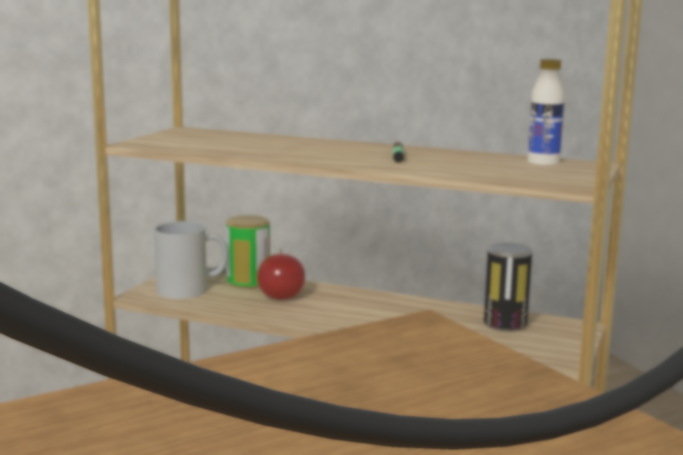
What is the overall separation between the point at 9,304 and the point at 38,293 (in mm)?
2513

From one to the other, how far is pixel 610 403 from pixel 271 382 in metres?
0.478

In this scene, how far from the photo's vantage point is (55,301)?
2.626 m

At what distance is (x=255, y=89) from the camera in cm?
270.0

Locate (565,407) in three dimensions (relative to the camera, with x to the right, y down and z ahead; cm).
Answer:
(8.3, 6.6, 34.9)

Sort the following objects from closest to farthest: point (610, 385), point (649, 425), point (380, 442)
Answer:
point (380, 442)
point (649, 425)
point (610, 385)

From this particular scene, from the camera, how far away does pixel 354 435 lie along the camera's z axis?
0.926 ft

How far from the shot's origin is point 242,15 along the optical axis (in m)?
2.634

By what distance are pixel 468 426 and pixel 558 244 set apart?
9.947 ft

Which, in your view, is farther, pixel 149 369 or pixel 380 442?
pixel 380 442

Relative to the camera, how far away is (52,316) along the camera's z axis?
21.9 centimetres

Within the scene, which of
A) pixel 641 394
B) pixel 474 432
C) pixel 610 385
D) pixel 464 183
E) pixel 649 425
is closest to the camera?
pixel 474 432

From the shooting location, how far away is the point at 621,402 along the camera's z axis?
36.1 cm

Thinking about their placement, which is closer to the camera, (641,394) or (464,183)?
(641,394)

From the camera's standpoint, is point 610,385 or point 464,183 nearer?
point 464,183

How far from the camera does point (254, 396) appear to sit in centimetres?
25.8

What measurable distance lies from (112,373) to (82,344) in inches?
0.49

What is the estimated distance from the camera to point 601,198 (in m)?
1.177

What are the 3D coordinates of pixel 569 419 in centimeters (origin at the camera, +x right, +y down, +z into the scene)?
(8.3, 7.0, 34.4)

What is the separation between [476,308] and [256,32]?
4.647 feet

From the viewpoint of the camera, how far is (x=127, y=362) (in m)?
0.232

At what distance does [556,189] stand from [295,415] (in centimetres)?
99.0

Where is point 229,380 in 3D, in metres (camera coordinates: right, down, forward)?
(-0.030, 0.041, 0.254)
